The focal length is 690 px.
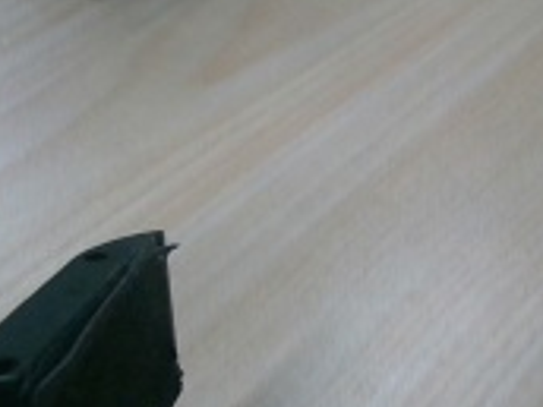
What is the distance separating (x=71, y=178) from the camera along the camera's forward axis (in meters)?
0.162

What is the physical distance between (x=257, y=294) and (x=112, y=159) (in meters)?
0.052

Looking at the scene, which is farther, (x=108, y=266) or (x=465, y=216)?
(x=465, y=216)

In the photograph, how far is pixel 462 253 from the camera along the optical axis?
5.32 inches

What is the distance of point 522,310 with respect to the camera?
12.5cm

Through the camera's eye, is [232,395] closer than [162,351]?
No

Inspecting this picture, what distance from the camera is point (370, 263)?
137mm

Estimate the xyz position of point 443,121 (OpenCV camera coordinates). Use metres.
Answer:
(0.041, -0.019, 0.159)

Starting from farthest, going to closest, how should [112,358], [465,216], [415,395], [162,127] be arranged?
[162,127] → [465,216] → [415,395] → [112,358]

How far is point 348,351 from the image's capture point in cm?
12.5

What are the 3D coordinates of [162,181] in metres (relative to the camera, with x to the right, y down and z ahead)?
(-0.023, -0.005, 0.158)

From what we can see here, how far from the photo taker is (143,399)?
84mm

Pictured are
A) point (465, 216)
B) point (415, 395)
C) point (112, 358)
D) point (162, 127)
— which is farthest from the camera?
point (162, 127)

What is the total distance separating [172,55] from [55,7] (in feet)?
0.139

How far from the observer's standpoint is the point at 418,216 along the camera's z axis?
142 millimetres

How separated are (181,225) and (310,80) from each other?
5.2 centimetres

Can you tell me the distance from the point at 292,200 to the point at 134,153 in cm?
4.0

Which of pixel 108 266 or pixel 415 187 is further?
pixel 415 187

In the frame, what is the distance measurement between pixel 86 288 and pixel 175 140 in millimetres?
91

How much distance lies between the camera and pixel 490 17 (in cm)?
18.1

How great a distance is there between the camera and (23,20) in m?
0.202

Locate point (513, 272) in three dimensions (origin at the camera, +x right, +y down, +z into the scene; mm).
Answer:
(48, 14, 131)

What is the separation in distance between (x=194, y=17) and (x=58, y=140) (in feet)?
0.171
